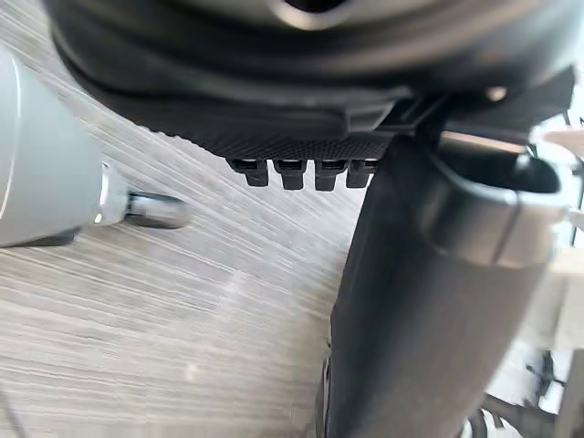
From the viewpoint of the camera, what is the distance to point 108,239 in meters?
0.540

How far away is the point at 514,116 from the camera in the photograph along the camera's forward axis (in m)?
0.044

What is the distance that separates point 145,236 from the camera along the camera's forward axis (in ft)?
1.900

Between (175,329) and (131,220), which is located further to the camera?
(175,329)

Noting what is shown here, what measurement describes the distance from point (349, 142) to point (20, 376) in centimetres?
71.7

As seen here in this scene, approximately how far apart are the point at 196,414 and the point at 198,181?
574 mm

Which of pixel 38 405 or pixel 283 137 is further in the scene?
pixel 38 405

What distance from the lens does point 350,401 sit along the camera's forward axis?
2.72 inches

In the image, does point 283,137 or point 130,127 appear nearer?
point 283,137

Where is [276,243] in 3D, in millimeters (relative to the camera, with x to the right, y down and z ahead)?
(-80, 28, 774)

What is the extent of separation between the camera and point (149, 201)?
0.517 m

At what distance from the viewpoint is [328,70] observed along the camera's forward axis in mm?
41

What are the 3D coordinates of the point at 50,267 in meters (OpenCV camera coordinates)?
(-0.461, 0.062, 0.491)

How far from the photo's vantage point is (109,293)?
548 millimetres

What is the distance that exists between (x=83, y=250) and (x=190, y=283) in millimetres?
214

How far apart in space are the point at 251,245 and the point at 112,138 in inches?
14.77

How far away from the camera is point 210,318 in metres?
0.679

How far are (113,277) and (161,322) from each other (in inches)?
5.60

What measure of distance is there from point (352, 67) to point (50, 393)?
2.441ft

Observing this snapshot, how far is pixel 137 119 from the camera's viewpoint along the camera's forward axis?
0.180 feet

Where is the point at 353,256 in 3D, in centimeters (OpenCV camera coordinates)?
(1.2, 0.6, 6.6)
